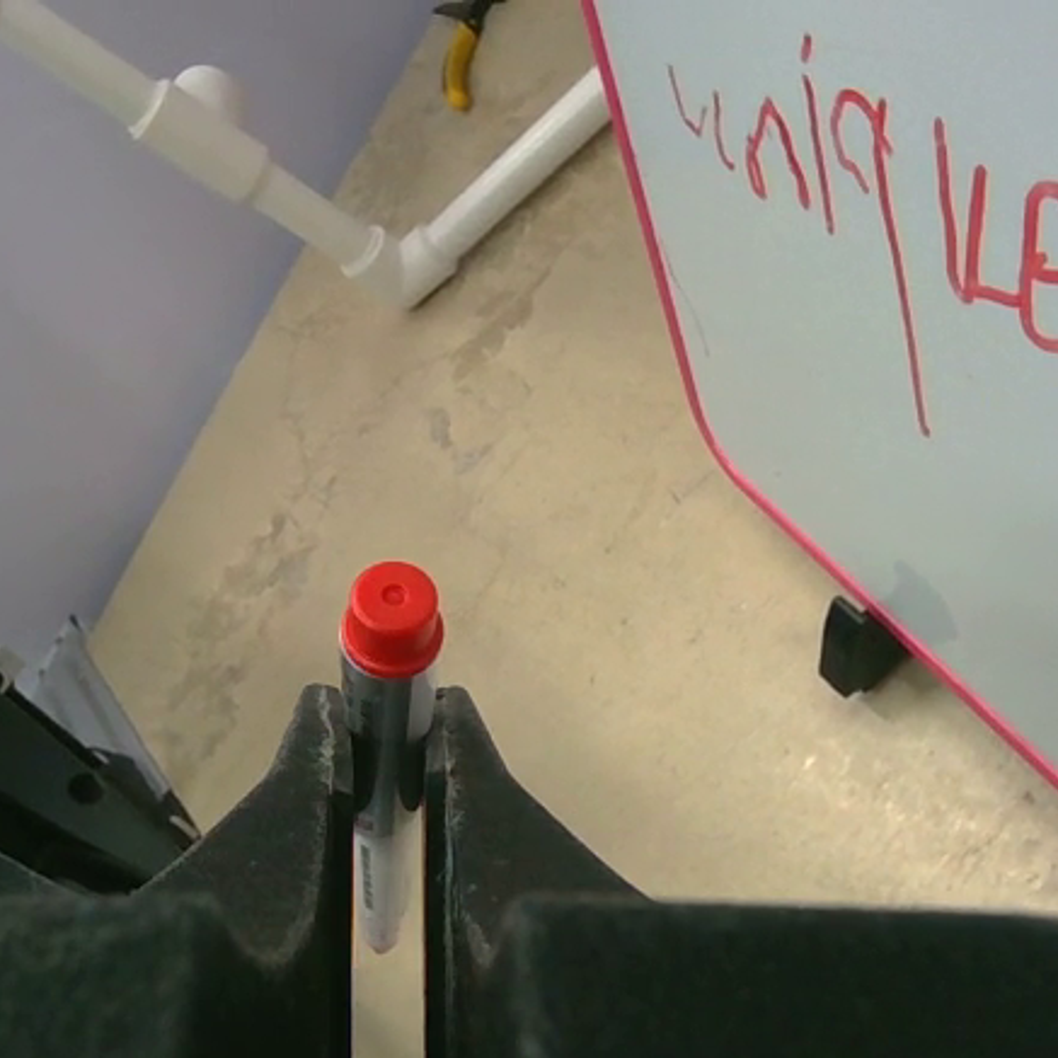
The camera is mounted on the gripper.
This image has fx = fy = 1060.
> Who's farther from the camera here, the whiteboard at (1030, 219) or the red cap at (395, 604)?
The whiteboard
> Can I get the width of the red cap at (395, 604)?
Approx. 1.1 cm
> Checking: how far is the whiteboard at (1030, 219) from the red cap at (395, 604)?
Approx. 12.8 cm
